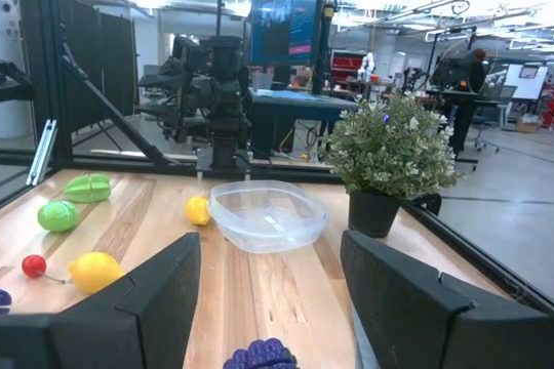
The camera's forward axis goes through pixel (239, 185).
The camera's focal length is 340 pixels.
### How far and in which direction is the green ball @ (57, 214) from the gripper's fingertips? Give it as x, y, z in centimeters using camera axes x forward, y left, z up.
34.9, 26.3, -2.1

